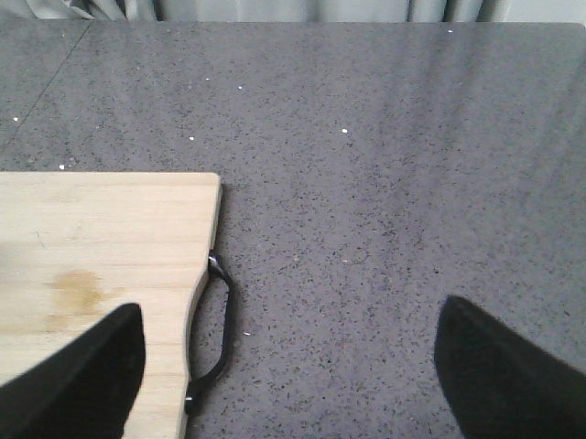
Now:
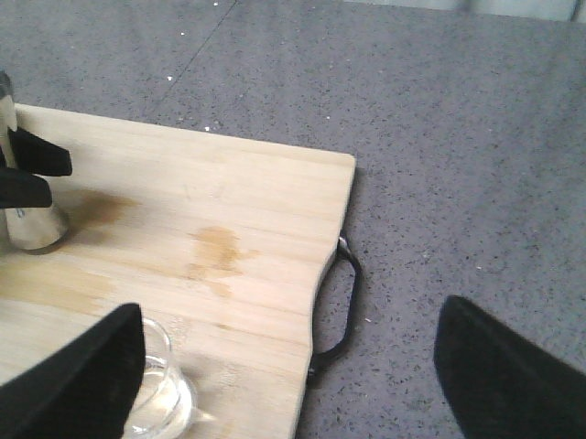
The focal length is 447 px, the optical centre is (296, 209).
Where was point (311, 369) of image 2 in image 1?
[189, 398]
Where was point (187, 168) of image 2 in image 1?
[38, 213]
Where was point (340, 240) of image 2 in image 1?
[210, 259]
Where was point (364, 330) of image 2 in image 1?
[243, 344]
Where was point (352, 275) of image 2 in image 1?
[227, 292]
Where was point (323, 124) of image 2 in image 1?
[187, 146]
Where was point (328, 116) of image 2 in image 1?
[191, 137]
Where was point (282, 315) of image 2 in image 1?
[154, 349]
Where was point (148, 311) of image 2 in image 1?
[4, 376]
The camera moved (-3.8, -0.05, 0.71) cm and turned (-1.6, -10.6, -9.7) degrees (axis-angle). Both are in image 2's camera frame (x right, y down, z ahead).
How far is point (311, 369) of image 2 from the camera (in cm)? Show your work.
In image 1: (189, 398)
Lens distortion: small
Without the rotation = (189, 398) rotated by (1.6, 10.6, 9.7) degrees = (246, 365)
Shift in x = 246 - 311 = -65 px
Pixels from centre = 246 - 296 = -50 px
Depth = (focal length * move right - pixels from centre * move ahead) / shift = (447 * (-3.8) - (-50) * 0.71) / (-65) = (-1698.6 - (-35.5)) / (-65) = -1663.1 / (-65) = 25.6 cm
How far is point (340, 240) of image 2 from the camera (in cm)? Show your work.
In image 1: (210, 259)
Lens distortion: small
Without the rotation = (210, 259) rotated by (1.6, 10.6, 9.7) degrees = (288, 238)
Shift in x = 288 - 340 = -52 px
Pixels from centre = 288 - 296 = -8 px
Depth = (focal length * move right - pixels from centre * move ahead) / shift = (447 * (-3.8) - (-8) * 0.71) / (-52) = (-1698.6 - (-5.68)) / (-52) = -1692.92 / (-52) = 32.6 cm
